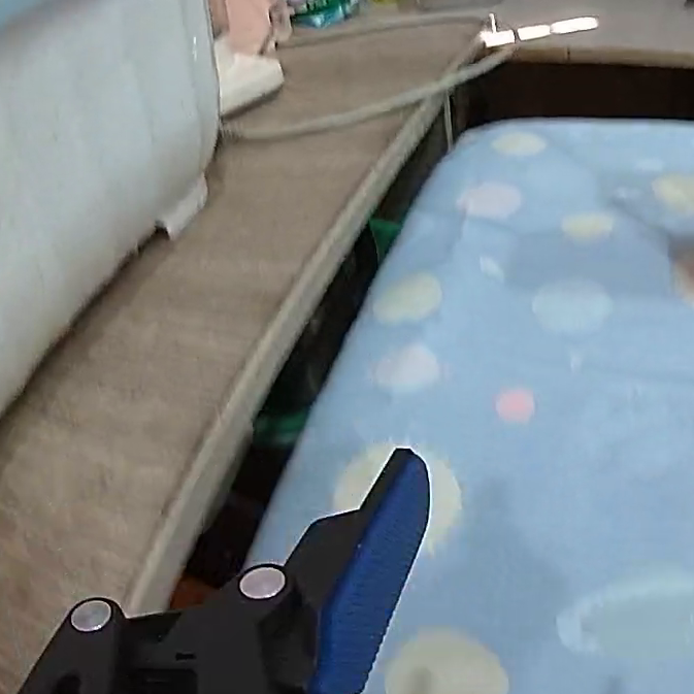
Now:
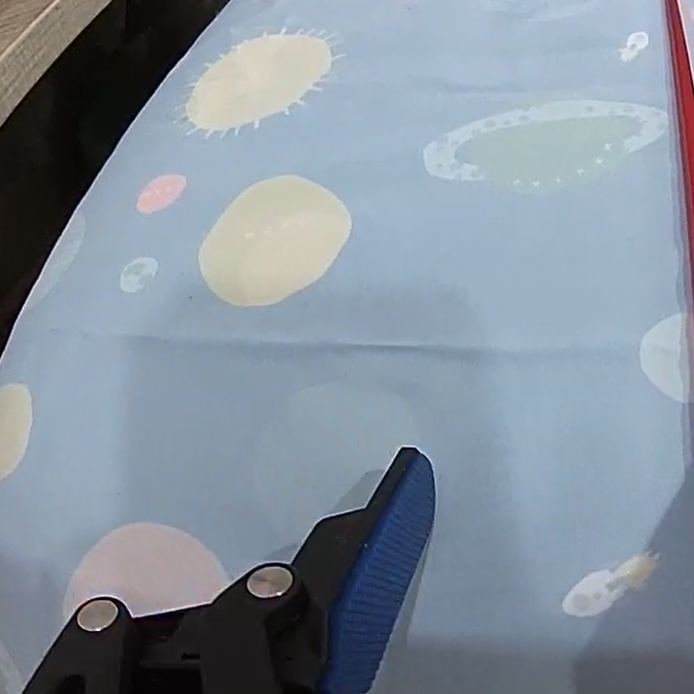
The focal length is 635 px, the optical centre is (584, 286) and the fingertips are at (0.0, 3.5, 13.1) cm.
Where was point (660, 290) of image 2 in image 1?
out of view
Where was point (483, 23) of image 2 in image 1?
[589, 470]
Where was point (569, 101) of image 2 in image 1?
[663, 572]
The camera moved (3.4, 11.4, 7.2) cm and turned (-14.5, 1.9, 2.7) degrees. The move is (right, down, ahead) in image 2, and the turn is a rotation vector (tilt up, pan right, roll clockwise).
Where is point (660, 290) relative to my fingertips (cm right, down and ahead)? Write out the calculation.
Match in image 1: out of view, so can't triangulate
Depth: about 15.5 cm
Right of the camera = (x - centre x) * depth / focal length = (660 - 584) * 15.5 / 635 = 1.9 cm
Down from the camera = (y - centre y) * depth / focal length = (290 - 286) * 15.5 / 635 = 0.1 cm
Offset = (right, down, depth) - fingertips = (1.9, 0.1, 15.5) - (0.0, 3.5, 13.1) = (1.9, -3.4, 2.4) cm
Would closing now pinch that exact spot? no
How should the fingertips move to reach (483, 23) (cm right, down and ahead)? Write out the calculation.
Match in image 1: (589, 470)
Lens distortion: too large to triangulate
Depth: about 23.1 cm
Right of the camera: about -4.0 cm
Down from the camera: about -10.3 cm
Offset = (right, down, depth) - fingertips = (-4.0, -10.3, 23.1) - (0.0, 3.5, 13.1) = (-4.0, -13.8, 10.0) cm
Would closing now pinch that exact spot? no
